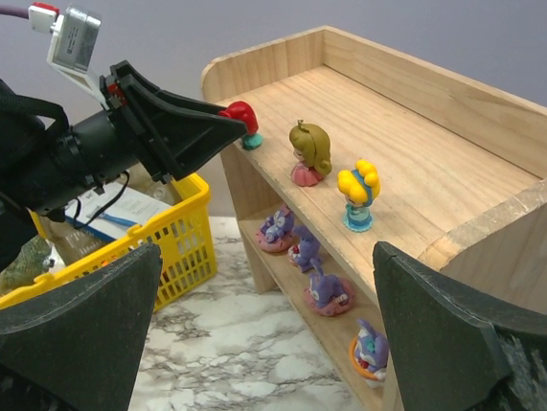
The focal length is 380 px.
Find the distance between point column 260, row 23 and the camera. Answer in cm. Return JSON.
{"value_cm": 66.7}
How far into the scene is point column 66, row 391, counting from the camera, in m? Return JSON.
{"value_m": 0.085}
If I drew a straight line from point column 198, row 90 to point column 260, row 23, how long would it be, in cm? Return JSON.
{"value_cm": 19.3}
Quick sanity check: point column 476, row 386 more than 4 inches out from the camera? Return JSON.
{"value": false}
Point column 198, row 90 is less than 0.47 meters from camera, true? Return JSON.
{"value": false}
